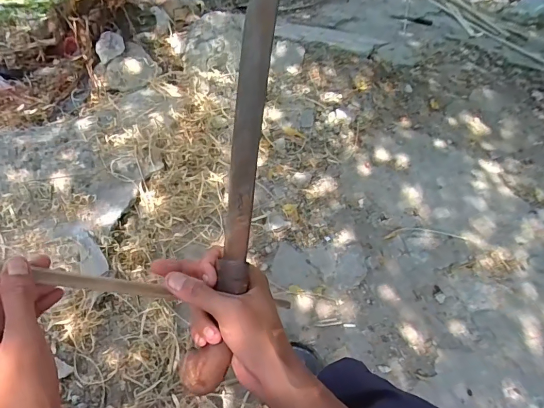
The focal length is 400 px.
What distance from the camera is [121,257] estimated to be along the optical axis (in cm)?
100.7

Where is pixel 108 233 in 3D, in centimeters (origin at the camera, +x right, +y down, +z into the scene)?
(-44.9, 8.0, 102.4)

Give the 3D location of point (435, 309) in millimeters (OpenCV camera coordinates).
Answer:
(465, 314, 1210)

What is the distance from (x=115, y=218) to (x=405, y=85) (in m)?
1.576

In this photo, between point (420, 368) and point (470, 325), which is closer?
point (420, 368)

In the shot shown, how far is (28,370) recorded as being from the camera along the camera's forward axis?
9.22 inches

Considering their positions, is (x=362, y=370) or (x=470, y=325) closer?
(x=362, y=370)

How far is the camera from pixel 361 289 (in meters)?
1.181

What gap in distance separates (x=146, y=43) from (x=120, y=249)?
90.6 centimetres

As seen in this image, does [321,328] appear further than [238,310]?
Yes

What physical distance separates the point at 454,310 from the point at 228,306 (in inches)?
42.47

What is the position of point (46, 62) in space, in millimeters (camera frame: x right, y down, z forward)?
(-1041, -648, 1743)

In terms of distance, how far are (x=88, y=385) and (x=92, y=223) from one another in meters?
0.426

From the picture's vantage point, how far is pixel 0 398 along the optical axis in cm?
22.5

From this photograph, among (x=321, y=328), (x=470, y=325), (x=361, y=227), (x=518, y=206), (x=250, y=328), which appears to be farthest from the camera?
(x=518, y=206)

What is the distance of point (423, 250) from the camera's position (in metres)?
1.355

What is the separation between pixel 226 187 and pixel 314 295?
0.458m

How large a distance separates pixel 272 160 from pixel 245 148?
111.3 centimetres

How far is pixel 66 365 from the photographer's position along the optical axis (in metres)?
0.822

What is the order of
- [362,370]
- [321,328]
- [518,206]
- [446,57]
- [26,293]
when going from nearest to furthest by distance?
[26,293] < [362,370] < [321,328] < [518,206] < [446,57]

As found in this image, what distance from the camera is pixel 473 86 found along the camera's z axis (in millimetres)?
2266

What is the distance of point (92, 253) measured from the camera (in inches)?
37.35

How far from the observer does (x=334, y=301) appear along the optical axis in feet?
3.714
